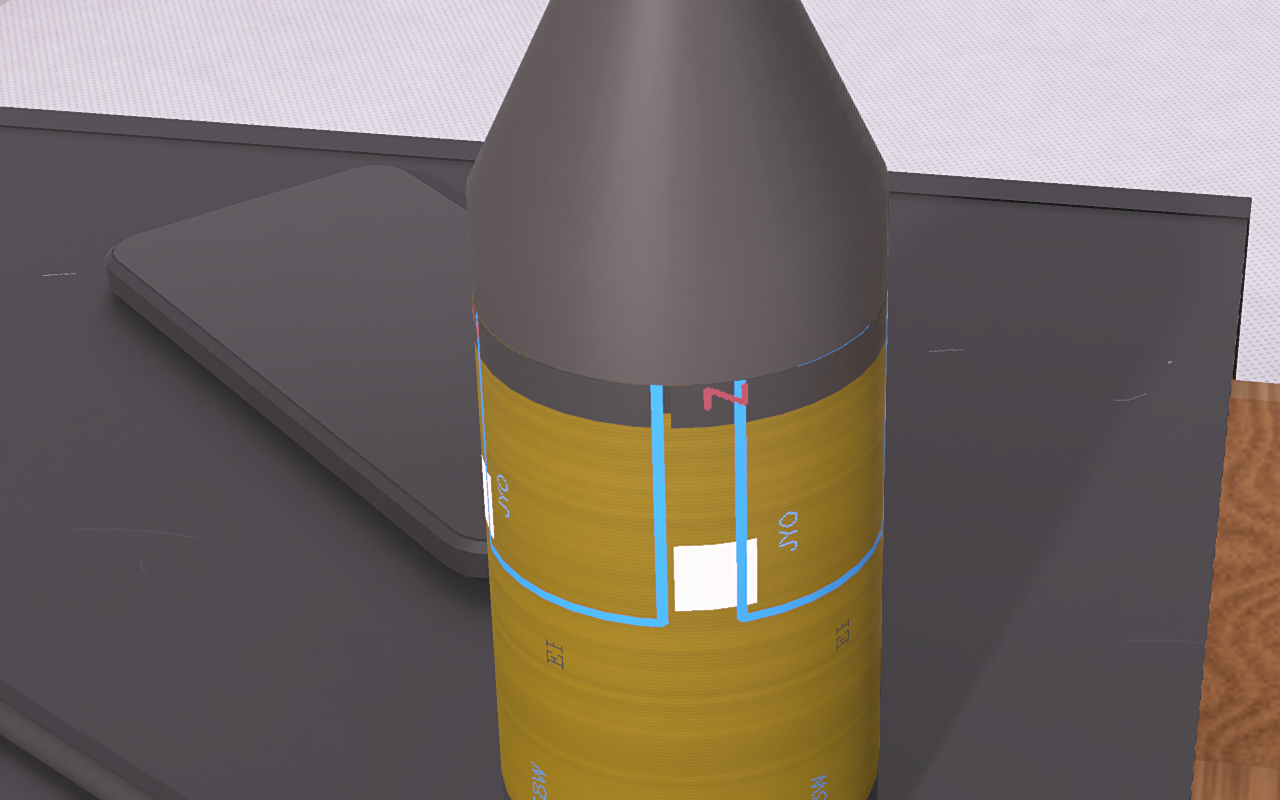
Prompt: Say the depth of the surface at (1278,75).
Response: 386.2 centimeters

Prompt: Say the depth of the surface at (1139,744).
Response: 44.4 centimeters

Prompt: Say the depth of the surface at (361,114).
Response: 382.8 centimeters

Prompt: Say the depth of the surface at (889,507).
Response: 50.7 centimeters

